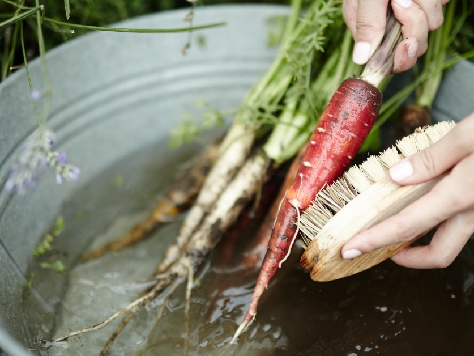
Could you work out the distance between the red carrot @ (327, 156) and the wooden scrub brush @ (361, 208) in cm? -> 6.0
To pick up the wooden scrub brush, how wide is it across in cm? -> 5.8
How wide does the red carrot @ (327, 156) measure in cm? -> 3.0
